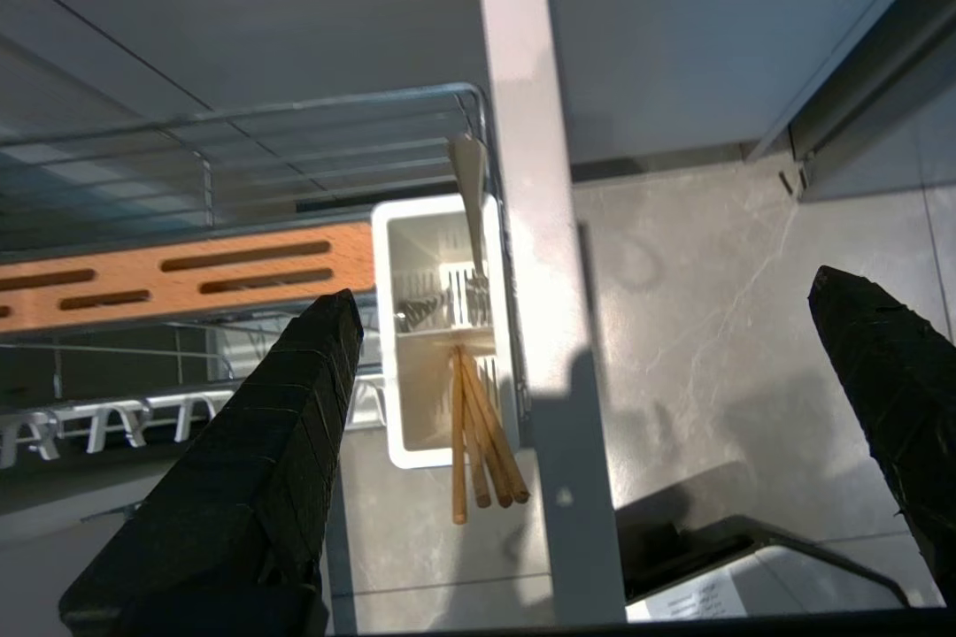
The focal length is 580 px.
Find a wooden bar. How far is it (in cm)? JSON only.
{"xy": [177, 282], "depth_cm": 35.3}
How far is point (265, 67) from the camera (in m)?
0.50
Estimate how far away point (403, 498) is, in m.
0.88
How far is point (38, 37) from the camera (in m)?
0.43
